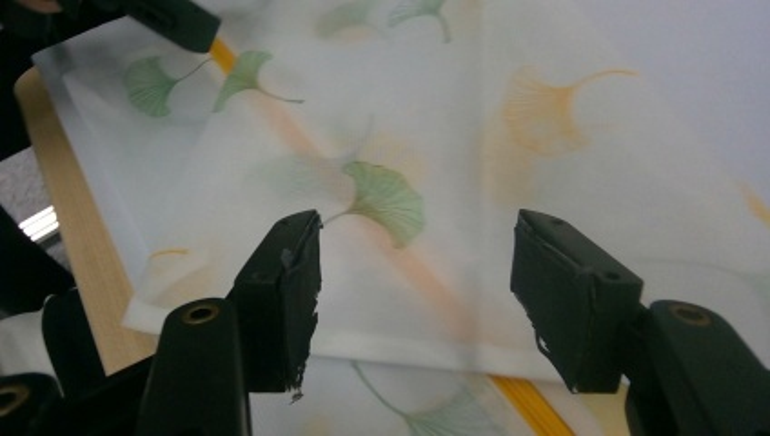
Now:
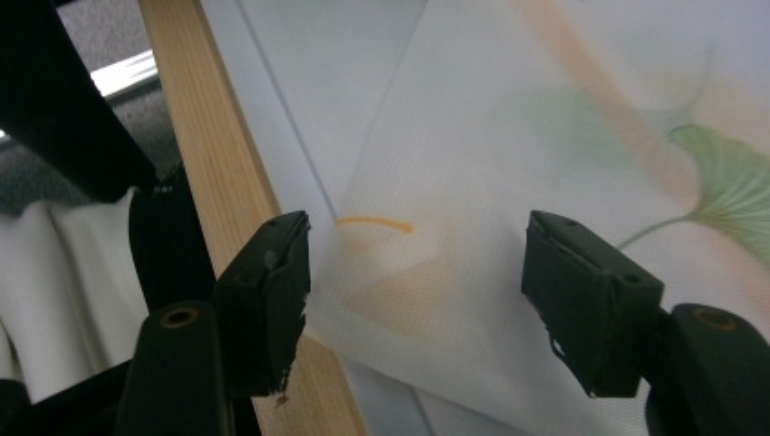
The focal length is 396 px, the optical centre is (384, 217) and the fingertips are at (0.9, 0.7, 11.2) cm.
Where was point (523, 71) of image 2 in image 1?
[264, 150]
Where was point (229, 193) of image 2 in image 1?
[99, 266]
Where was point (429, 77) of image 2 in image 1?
[207, 163]
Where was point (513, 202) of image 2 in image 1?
[256, 224]
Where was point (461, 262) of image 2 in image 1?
[221, 264]
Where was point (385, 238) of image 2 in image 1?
[173, 262]
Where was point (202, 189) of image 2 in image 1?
[81, 268]
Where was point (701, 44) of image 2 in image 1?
[365, 116]
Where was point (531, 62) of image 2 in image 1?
[268, 144]
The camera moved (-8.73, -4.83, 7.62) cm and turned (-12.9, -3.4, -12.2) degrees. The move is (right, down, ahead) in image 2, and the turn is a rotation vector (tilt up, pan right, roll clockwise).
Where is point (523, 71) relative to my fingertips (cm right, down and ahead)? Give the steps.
Match in image 1: (264, 150)
Lens distortion: small
Without the rotation = (264, 150) rotated by (12.9, 3.4, 12.2) degrees = (309, 32)
Parallax in x = 309 - 523 = -214 px
Pixels from centre = 309 - 384 = -75 px
Depth = (focal length * move right - pixels from centre * move ahead) / parallax = (396 * (-8.73) - (-75) * 7.62) / (-214) = (-3457.08 - (-571.5)) / (-214) = -2885.58 / (-214) = 13.5 cm
Right of the camera = (x - centre x) * depth / focal length = (523 - 384) * 13.5 / 396 = 4.7 cm
Down from the camera = (y - centre y) * depth / focal length = (71 - 217) * 13.5 / 396 = -5.0 cm
Offset = (right, down, depth) - fingertips = (4.7, -5.0, 13.5) - (0.9, 0.7, 11.2) = (3.8, -5.7, 2.3) cm
Between the fingers? no
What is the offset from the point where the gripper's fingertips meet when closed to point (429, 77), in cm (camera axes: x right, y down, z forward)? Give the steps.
Match in image 1: (207, 163)
Lens distortion: small
Without the rotation = (207, 163) rotated by (12.9, 3.4, 12.2) degrees = (249, 34)
Parallax in x = 249 - 429 = -180 px
Pixels from centre = 249 - 384 = -135 px
Depth = (focal length * move right - pixels from centre * move ahead) / parallax = (396 * (-8.73) - (-135) * 7.62) / (-180) = (-3457.08 - (-1028.7)) / (-180) = -2428.38 / (-180) = 13.5 cm
Right of the camera = (x - centre x) * depth / focal length = (429 - 384) * 13.5 / 396 = 1.5 cm
Down from the camera = (y - centre y) * depth / focal length = (77 - 217) * 13.5 / 396 = -4.8 cm
Offset = (right, down, depth) - fingertips = (1.5, -4.8, 13.5) - (0.9, 0.7, 11.2) = (0.6, -5.5, 2.3) cm
Between the fingers? no
